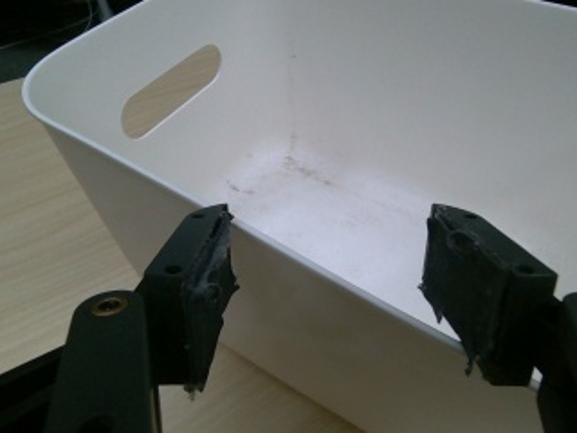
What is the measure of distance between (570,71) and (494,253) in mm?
181

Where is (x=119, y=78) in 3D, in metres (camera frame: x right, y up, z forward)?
(-0.088, 0.072, 0.205)

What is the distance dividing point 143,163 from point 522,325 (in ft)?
0.714

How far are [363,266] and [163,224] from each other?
153mm

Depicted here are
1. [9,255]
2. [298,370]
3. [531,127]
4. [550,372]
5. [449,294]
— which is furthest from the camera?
[9,255]

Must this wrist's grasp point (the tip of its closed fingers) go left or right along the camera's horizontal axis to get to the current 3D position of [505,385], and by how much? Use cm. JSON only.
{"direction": "right", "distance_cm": 3.0}

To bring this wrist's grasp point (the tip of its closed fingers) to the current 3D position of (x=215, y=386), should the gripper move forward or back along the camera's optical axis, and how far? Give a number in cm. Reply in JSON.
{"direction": "forward", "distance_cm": 10.6}

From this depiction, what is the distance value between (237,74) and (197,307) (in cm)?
23.2

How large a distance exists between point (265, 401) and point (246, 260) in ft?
0.424

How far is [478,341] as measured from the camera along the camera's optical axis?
3.06 inches

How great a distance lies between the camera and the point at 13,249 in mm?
281

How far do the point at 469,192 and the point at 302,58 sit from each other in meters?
0.155

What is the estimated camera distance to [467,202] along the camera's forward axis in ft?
0.899

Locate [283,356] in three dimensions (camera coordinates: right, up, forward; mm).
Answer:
(-2, -64, 180)

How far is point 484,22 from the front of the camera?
0.666 feet

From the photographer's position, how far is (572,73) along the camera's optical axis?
0.646ft

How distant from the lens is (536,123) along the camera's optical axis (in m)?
0.222

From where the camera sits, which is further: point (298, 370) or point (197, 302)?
point (298, 370)

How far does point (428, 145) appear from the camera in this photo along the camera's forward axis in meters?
0.266

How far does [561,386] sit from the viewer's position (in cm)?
6.4

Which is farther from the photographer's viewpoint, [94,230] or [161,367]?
[94,230]

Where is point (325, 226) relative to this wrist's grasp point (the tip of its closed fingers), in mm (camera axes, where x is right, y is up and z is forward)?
(15, 0, 175)

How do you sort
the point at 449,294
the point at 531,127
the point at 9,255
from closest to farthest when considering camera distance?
the point at 449,294
the point at 531,127
the point at 9,255

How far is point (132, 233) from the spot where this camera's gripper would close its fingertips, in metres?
0.115

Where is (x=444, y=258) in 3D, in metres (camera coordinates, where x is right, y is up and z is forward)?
(0.037, -0.010, 0.092)

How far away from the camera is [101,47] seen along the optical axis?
0.630 ft

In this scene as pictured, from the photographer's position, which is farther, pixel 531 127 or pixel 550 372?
pixel 531 127
